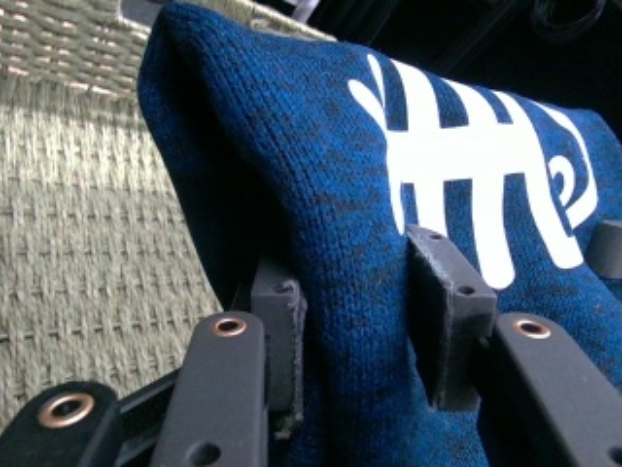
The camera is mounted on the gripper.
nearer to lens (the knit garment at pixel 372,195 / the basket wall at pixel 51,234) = knit garment
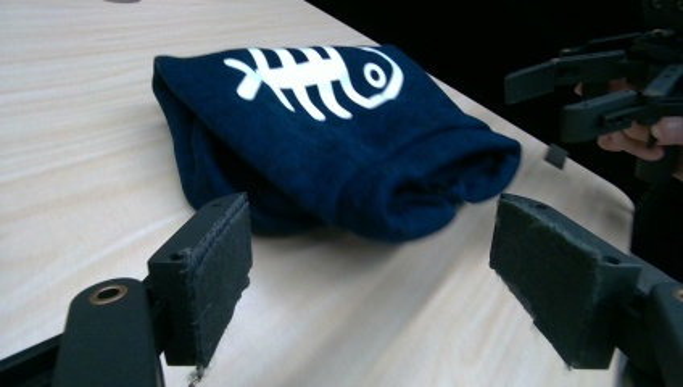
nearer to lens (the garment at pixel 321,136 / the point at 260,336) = point at 260,336
